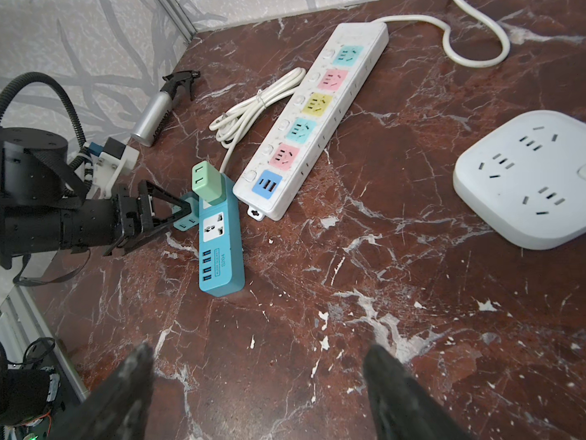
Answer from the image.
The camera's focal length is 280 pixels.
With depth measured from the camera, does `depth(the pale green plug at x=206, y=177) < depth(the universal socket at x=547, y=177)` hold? no
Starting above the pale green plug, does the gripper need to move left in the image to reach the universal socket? no
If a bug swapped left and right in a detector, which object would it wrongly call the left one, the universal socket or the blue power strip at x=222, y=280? the universal socket
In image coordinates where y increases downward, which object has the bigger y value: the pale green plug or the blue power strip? the blue power strip
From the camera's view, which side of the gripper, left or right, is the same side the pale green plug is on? left
